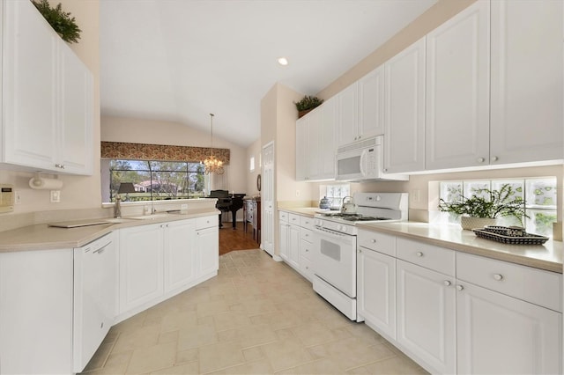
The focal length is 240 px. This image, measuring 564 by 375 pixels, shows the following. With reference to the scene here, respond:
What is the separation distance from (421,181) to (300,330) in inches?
69.5

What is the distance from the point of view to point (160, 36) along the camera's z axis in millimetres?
3723

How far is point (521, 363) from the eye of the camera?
1.09m

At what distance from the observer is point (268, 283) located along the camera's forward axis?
3191 millimetres

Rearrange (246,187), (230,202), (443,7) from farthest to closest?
(246,187), (230,202), (443,7)

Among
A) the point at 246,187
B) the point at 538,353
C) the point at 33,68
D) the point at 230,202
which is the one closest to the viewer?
the point at 538,353

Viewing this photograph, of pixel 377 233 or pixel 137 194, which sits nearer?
pixel 377 233

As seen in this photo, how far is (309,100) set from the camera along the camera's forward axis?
13.2 feet

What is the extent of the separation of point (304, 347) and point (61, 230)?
2.08 m

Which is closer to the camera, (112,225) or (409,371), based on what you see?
(409,371)

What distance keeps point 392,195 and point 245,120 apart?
192 inches

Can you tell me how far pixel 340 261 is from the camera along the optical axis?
2377 mm

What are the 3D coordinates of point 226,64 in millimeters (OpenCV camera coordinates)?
(-919, -2051, 4008)

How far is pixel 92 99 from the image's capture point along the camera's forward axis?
237 cm

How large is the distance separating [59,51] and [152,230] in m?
1.67

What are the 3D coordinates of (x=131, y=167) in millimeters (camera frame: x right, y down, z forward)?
(-5078, -670, 8117)

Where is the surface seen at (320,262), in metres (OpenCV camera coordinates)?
(0.44, 0.86, 2.75)

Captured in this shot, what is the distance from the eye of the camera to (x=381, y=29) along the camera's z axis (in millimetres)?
2580

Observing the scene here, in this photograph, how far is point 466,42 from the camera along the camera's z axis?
1.56 meters

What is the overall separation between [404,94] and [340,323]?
2120mm

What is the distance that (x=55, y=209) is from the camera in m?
2.19

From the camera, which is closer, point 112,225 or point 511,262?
point 511,262

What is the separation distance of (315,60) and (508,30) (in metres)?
2.33
